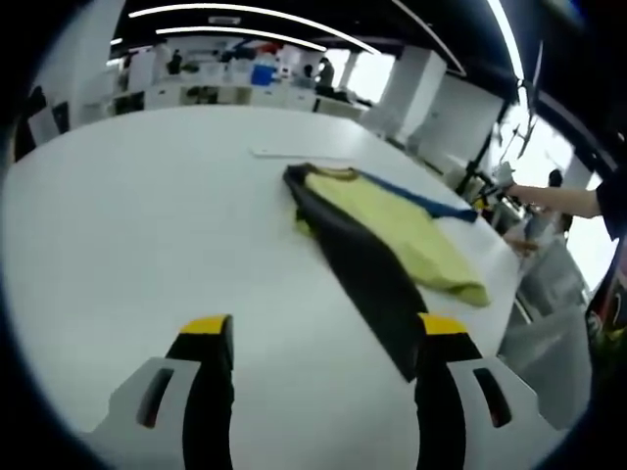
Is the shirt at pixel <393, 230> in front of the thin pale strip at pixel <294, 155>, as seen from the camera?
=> yes
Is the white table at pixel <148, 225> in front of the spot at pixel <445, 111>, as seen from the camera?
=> yes
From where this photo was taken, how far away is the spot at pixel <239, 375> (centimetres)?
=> approximately 13.1 centimetres
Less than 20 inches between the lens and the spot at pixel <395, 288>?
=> yes
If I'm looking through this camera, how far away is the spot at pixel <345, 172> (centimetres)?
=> approximately 46.6 centimetres
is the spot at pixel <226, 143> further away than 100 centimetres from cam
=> no
